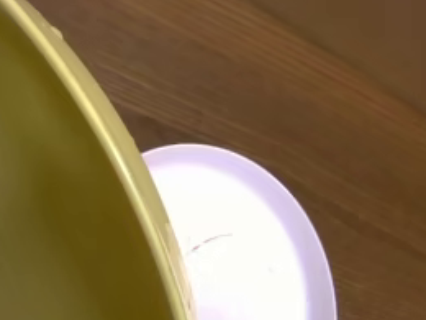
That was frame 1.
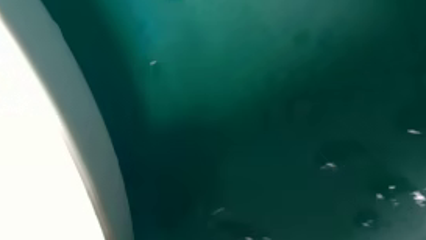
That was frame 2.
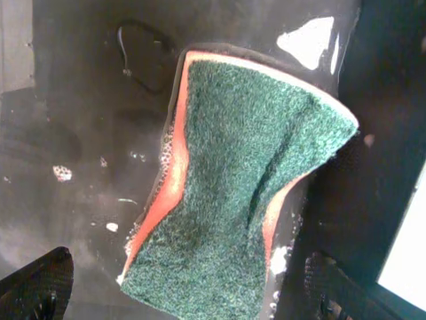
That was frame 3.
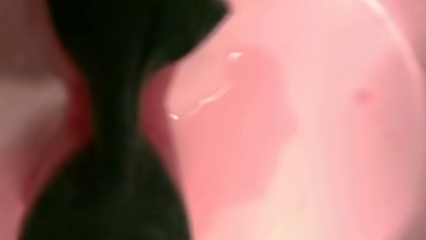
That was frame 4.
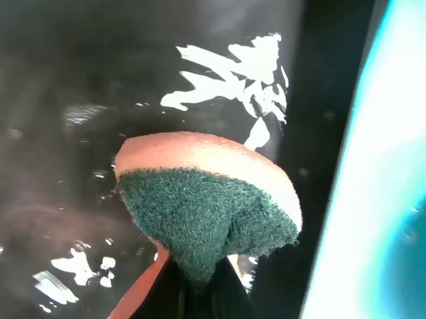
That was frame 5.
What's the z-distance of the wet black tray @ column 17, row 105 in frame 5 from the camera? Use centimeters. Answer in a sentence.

It's roughly 12.2 centimetres from the lens.

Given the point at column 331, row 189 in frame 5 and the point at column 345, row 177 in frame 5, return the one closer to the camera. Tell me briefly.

Looks like the point at column 331, row 189 in frame 5.

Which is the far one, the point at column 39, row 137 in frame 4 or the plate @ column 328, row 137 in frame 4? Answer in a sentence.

It's the plate @ column 328, row 137 in frame 4.

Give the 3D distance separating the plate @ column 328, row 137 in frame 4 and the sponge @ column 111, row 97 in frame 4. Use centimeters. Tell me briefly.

Roughly 8.2 centimetres.

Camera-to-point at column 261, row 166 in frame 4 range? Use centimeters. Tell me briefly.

Around 15.6 centimetres.

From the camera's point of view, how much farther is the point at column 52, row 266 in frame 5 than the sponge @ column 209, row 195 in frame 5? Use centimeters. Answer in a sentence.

The point at column 52, row 266 in frame 5 is farther by 6.7 centimetres.

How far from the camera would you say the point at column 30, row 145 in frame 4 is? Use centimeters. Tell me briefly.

Somewhere near 12.4 centimetres.

